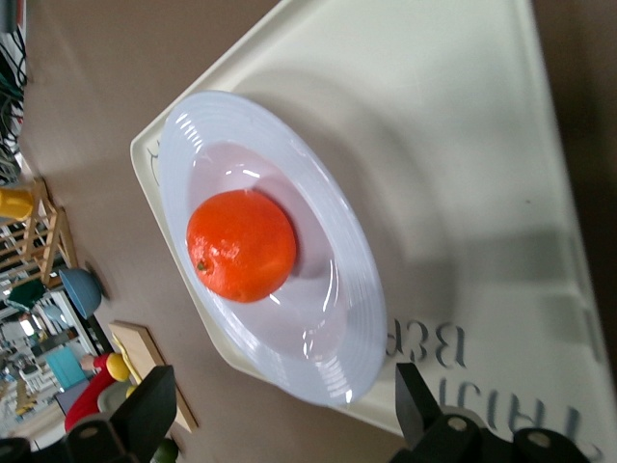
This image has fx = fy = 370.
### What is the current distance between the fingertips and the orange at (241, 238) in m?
0.081 m

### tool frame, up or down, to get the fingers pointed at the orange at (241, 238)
up

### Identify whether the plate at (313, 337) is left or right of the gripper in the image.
right

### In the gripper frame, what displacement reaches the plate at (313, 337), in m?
0.014 m to the right; 0.028 m down; 0.103 m forward

